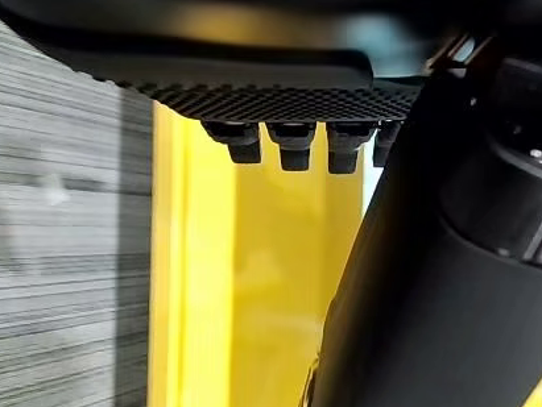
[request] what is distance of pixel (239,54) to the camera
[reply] 6.3 centimeters
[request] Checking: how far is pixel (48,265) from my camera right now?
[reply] 59.3 centimeters
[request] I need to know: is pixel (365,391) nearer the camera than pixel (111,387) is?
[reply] yes
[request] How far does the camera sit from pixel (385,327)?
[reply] 8.1 centimeters
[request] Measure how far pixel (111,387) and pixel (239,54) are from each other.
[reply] 71.9 centimeters
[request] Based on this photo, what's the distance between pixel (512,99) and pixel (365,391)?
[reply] 7.0 centimeters
